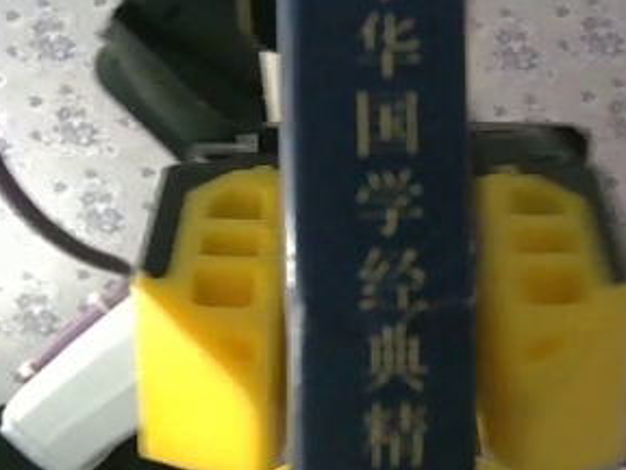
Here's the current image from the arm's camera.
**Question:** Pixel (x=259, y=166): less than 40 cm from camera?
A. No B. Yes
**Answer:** B

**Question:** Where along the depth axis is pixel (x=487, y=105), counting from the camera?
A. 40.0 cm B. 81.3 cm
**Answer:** B

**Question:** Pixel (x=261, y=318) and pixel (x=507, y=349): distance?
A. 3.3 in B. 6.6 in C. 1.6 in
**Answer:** C

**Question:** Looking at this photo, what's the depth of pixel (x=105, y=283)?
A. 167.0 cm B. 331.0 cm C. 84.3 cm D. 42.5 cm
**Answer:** C

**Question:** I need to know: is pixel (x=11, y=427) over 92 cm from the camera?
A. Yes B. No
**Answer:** B

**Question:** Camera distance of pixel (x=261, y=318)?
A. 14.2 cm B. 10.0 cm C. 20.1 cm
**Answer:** A

